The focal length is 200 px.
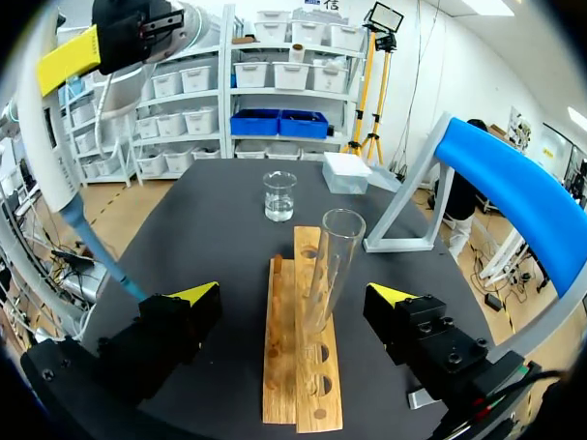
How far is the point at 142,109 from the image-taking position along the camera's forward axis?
1.756 m

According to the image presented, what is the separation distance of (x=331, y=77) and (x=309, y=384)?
1801 mm

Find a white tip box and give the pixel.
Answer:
(347, 170)

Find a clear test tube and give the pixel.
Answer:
(327, 270)

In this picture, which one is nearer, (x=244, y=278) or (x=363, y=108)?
(x=244, y=278)

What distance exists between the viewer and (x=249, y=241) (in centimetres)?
36.5

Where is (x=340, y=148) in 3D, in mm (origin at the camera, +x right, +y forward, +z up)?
(535, 2166, 806)

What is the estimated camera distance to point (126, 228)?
1369 mm

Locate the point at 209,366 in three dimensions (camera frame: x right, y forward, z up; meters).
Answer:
(-0.102, 0.186, -0.179)

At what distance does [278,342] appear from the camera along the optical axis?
211mm

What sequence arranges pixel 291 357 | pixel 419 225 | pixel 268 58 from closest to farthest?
pixel 291 357 → pixel 419 225 → pixel 268 58

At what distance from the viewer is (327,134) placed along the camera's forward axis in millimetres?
1749

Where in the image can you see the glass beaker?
[279,194]

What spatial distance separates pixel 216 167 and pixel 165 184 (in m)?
1.827

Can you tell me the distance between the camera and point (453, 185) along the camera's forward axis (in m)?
1.111

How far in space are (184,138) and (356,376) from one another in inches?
81.94

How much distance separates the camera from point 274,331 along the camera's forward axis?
0.730ft

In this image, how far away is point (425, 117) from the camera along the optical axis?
6.402 ft

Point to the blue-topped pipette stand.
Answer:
[503, 192]

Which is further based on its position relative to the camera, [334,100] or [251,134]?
[334,100]

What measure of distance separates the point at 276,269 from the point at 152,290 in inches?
8.13
